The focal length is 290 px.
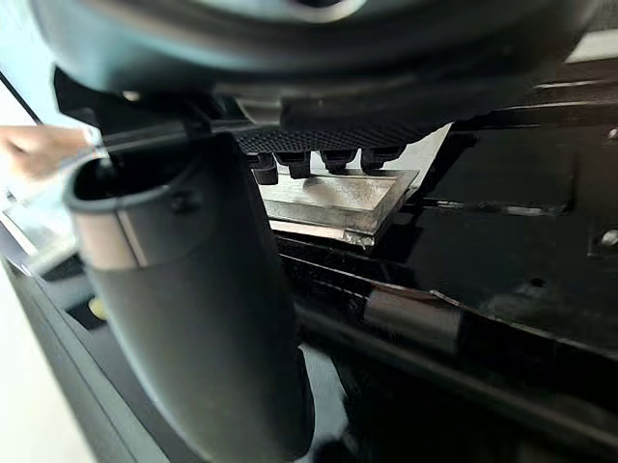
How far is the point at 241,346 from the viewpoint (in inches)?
2.35

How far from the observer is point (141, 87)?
0.155ft

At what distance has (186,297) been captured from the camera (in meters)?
0.051

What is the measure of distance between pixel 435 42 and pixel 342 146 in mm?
42

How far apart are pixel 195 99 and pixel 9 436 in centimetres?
22.6

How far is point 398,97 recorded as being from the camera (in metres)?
0.051

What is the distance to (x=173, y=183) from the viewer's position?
1.82 inches

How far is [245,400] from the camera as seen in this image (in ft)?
0.209

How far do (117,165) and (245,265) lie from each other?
2.8 centimetres

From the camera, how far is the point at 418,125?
0.062 meters

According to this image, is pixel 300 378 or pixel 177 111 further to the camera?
pixel 300 378

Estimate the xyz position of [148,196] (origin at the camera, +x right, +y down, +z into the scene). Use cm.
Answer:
(-2.5, -0.6, 4.5)

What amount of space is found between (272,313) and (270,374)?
0.047 feet

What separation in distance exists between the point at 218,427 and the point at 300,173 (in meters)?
0.116

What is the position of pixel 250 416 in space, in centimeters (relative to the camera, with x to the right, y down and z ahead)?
(-1.4, 4.1, 6.5)

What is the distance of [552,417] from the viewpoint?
0.301 feet

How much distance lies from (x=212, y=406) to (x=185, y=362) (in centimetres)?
1.3

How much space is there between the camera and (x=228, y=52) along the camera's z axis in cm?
4.2

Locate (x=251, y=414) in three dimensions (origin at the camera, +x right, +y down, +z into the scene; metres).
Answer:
(-0.014, 0.040, 0.065)

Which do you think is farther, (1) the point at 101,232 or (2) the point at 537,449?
(2) the point at 537,449

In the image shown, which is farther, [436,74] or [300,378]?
[300,378]
